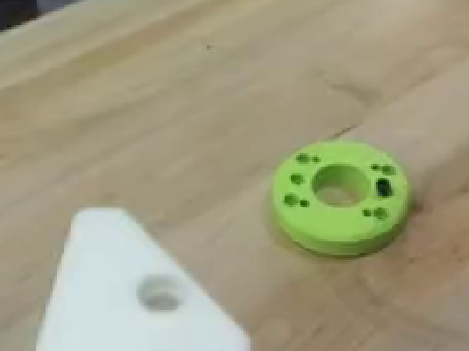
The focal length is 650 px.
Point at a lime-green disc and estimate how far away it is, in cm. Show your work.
Location: (339, 191)
Edges: (271, 198), (409, 198)
Apparent size = 409 - 271 = 138 px
True size ≈ 8.7 cm
Depth = focal length × true size / apparent size = 650 × 8.7 / 138 = 41.0 cm
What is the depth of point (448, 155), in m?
0.464
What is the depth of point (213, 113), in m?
0.518
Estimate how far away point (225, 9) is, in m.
0.628
